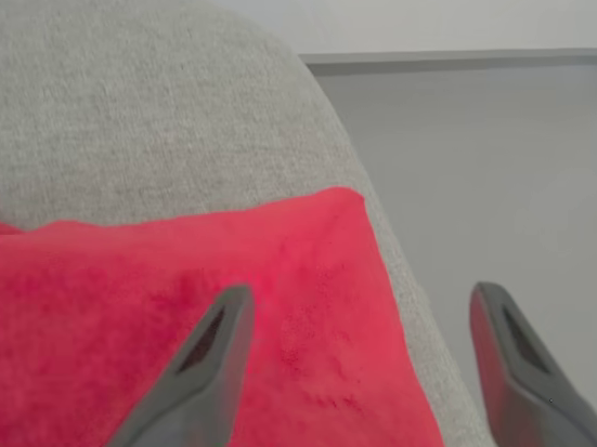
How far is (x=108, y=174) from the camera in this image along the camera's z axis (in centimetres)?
26.5

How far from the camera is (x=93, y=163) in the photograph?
266mm

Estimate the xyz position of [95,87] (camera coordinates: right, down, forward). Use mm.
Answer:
(-107, -73, 293)

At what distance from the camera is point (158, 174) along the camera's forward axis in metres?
0.271

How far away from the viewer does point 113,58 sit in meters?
0.306

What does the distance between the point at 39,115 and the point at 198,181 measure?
84 mm

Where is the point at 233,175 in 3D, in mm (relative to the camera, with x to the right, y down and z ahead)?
(-32, -25, 277)

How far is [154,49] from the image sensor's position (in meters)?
0.316

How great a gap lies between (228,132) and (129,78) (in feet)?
0.210

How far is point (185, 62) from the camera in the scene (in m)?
0.315

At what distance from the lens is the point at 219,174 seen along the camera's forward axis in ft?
0.908

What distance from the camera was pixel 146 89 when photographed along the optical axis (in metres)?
0.299

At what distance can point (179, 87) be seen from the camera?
0.996 ft

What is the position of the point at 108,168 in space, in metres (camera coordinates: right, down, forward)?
(-0.090, -0.027, 0.267)
